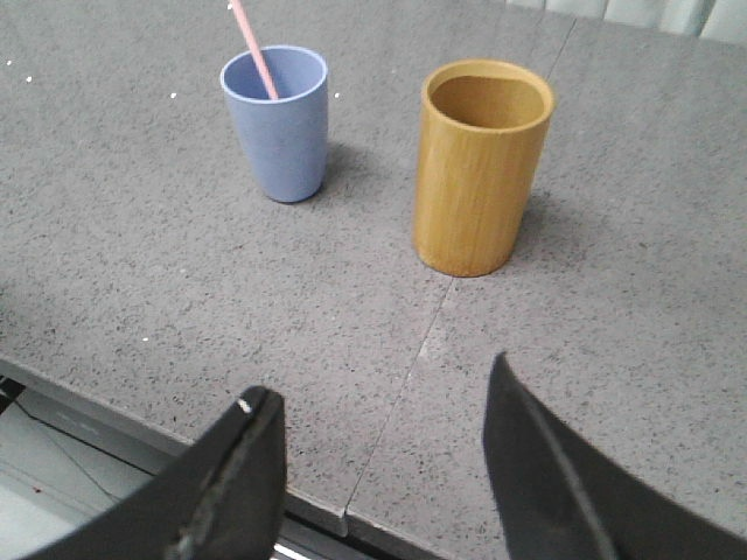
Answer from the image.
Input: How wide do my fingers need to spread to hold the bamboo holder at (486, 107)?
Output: about 7.5 centimetres
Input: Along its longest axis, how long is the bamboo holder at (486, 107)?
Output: about 14.9 centimetres
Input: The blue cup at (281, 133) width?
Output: about 7.0 centimetres
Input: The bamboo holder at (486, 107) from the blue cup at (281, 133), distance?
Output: about 14.7 centimetres
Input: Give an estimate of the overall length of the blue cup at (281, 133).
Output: about 11.9 centimetres
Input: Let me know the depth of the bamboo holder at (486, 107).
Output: about 40.0 centimetres
